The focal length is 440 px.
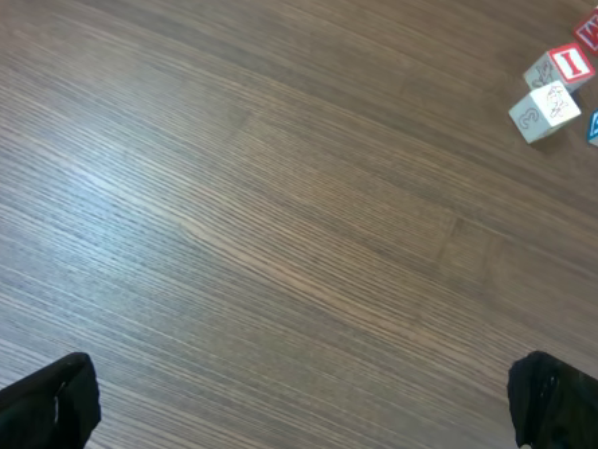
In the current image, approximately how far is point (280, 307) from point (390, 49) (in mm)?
215

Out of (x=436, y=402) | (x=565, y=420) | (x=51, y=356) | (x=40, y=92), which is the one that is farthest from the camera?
(x=40, y=92)

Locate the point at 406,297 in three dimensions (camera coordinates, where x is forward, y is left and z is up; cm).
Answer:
(28.3, -7.0, -4.8)

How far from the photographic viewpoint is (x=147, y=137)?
0.953 feet

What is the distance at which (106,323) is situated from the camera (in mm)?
255

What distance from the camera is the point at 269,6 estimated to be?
0.333 m

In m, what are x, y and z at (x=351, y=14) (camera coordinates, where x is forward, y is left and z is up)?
(0.341, -0.042, 0.166)

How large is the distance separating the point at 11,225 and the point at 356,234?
21.2 centimetres

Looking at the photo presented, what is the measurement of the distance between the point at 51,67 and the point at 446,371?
1.074 ft

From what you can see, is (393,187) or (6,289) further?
(393,187)

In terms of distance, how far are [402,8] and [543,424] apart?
1.122 ft

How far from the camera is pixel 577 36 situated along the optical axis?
365mm

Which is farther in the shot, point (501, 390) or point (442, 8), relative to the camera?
point (442, 8)

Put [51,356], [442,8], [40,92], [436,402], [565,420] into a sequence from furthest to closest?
[442,8] → [40,92] → [436,402] → [51,356] → [565,420]

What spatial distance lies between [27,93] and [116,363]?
185 millimetres

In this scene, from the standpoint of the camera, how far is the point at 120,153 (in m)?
0.285

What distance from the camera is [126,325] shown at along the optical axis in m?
0.256

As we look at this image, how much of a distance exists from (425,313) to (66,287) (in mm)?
220

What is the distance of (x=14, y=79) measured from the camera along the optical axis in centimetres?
29.0

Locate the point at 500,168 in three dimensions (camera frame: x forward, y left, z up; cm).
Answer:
(31.9, -15.0, 4.1)

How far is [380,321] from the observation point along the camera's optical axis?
276 millimetres

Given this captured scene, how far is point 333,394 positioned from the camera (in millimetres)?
261

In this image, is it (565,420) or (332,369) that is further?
(332,369)
